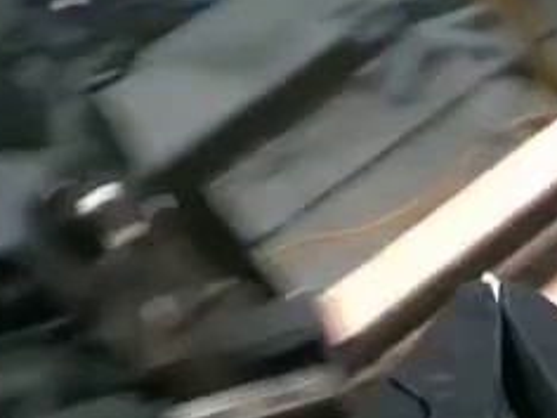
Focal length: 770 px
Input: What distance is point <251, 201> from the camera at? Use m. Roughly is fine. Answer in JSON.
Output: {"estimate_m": 3.32}
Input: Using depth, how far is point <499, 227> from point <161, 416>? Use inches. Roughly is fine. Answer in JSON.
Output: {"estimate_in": 17}
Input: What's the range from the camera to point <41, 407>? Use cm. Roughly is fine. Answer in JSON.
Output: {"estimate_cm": 23}
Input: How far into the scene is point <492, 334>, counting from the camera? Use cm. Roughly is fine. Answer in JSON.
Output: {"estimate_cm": 8}
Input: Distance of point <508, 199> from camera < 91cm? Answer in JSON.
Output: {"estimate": true}
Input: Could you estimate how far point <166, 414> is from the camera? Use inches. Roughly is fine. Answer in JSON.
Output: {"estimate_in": 9}
